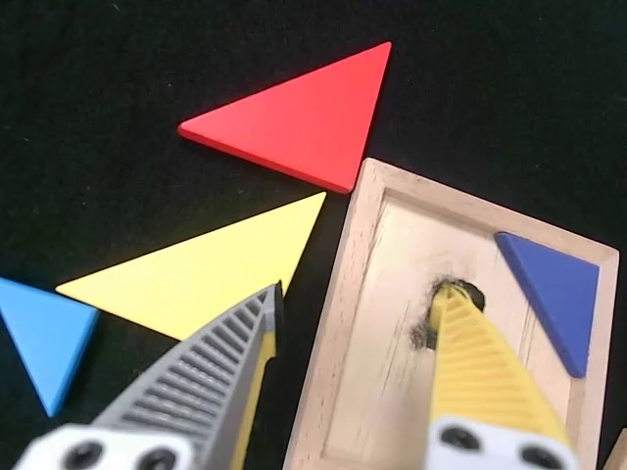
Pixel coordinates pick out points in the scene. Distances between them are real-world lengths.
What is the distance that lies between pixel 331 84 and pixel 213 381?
0.121 metres

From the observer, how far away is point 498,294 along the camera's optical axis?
17.7 centimetres

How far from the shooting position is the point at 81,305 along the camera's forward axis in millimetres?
138

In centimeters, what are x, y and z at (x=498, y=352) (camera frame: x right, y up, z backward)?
(4.4, -2.8, -10.2)

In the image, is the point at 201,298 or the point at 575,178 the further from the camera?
the point at 575,178

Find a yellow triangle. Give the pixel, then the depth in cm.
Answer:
[206, 269], 15.0 cm

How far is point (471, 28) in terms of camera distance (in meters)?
0.198

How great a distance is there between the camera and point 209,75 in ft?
0.555

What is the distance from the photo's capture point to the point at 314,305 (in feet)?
0.535

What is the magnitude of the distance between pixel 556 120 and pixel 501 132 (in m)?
0.030

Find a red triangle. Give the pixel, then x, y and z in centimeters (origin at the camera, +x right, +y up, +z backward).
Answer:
(304, 122), at (0.0, 4.0, -16.6)

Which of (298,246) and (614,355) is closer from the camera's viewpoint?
(298,246)

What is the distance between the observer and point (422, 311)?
169 mm

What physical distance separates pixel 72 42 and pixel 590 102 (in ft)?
0.719

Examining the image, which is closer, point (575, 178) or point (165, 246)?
point (165, 246)

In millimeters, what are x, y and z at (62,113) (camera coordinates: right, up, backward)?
(-84, 40, -156)

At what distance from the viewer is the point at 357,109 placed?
0.172 metres

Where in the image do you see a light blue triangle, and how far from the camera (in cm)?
(39, 328), 13.5 cm

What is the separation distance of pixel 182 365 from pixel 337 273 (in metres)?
0.078

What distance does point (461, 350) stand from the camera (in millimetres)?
107
